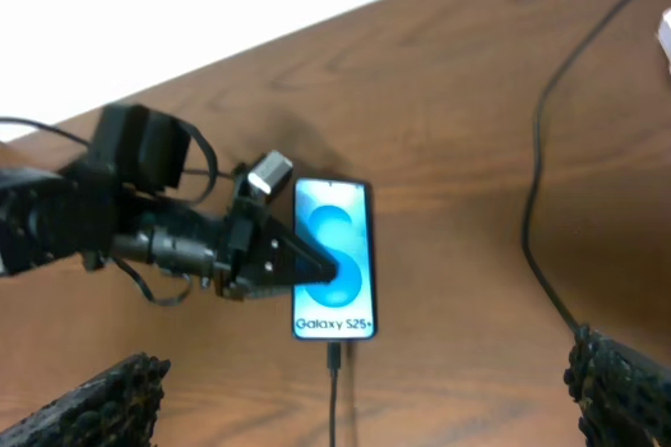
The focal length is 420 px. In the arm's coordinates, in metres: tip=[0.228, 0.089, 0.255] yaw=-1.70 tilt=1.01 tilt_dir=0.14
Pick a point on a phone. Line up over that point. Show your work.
Phone: at (334, 305)
Where the gripper would land: (489, 439)
Error right in the picture ~ -0.113 m
Error up in the picture ~ 0.106 m
Picture right, in the arm's axes = (cos(yaw), sin(yaw)) = (cos(-1.70), sin(-1.70)) = (-0.129, -0.992)
Picture up, in the arm's axes = (-sin(yaw), cos(yaw)) = (0.992, -0.129)
Move = error right * picture right + error up * picture up = -0.113 * (-0.129, -0.992) + 0.106 * (0.992, -0.129) = (0.120, 0.098) m
Target = tip + move = (0.228, 0.089) + (0.120, 0.098) = (0.348, 0.187) m
Distance to move = sqrt(0.120**2 + 0.098**2) = 0.155 m
Lined up to begin with (within 0.02 m)? 0.155 >= 0.02, so no
